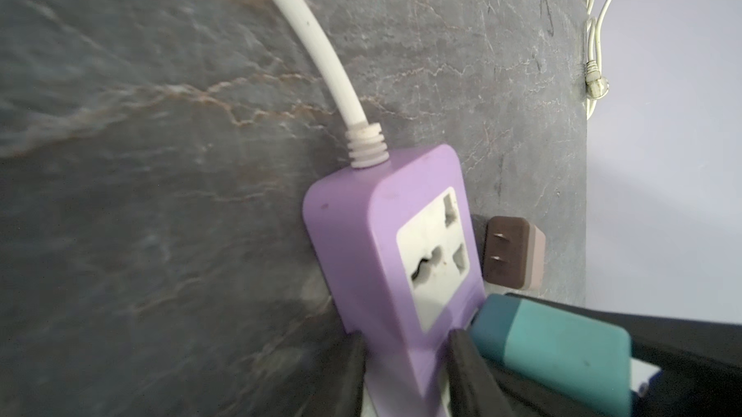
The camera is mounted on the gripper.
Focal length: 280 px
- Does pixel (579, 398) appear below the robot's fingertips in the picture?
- Yes.
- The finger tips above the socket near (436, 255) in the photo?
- No.
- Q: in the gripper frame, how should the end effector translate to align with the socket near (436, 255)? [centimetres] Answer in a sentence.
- To face the socket near (436, 255) head-on, the hand should translate 1.3 centimetres right and 2.7 centimetres up.
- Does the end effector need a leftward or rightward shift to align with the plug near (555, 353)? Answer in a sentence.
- In this image, the plug near (555, 353) sits on the gripper's right.
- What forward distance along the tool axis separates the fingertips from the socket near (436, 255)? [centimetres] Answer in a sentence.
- The axial distance from the jaws to the socket near (436, 255) is 1.3 centimetres.
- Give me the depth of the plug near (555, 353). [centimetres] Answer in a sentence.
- From the lens, the plug near (555, 353) is about 8.6 centimetres away.
